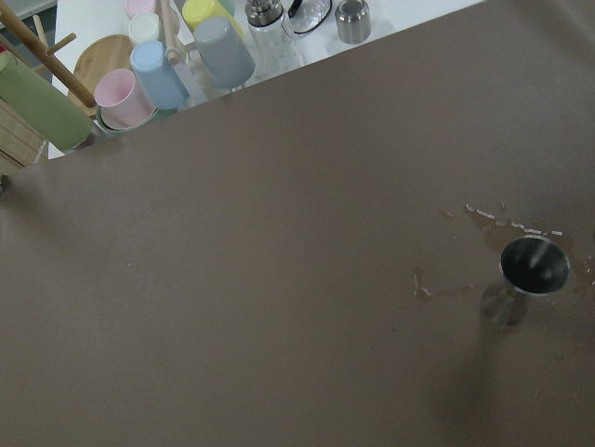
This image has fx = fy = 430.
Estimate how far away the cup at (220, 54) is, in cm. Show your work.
True size ~ 6.3 cm
Edges: (204, 64), (242, 41)
Apparent size = sqrt((242 - 204)**2 + (64 - 41)**2) = 44 px
Depth = focal length * true size / apparent size = 430 * 6.3 / 44 = 61.6 cm
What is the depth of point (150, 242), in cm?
54.9
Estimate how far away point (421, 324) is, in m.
0.431
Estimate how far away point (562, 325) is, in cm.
40.1
